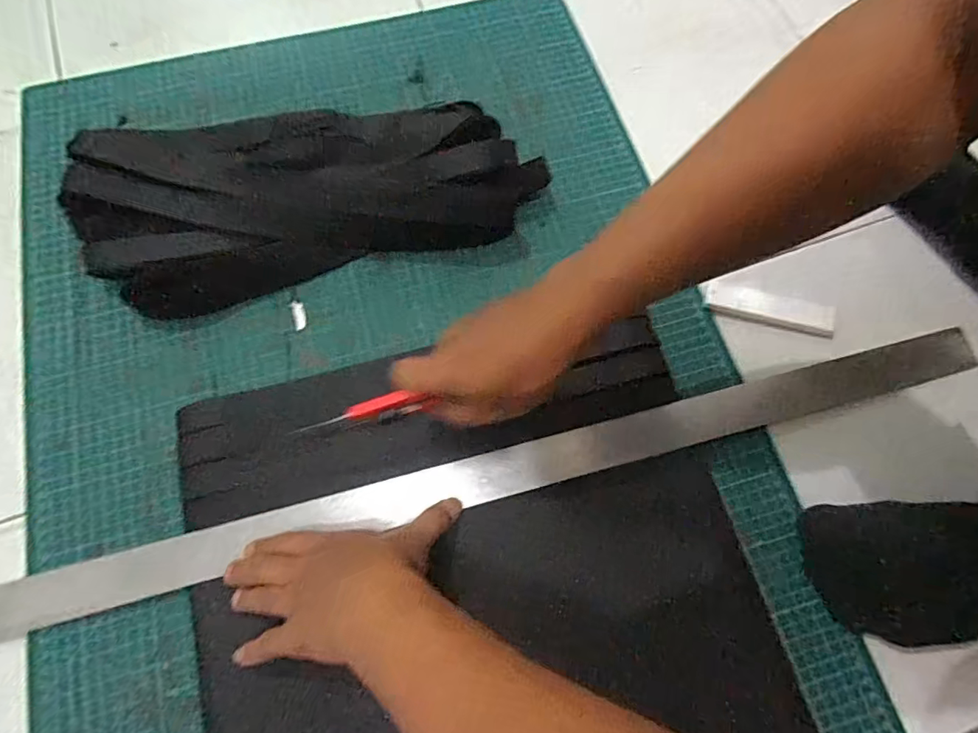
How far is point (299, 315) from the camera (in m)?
0.470
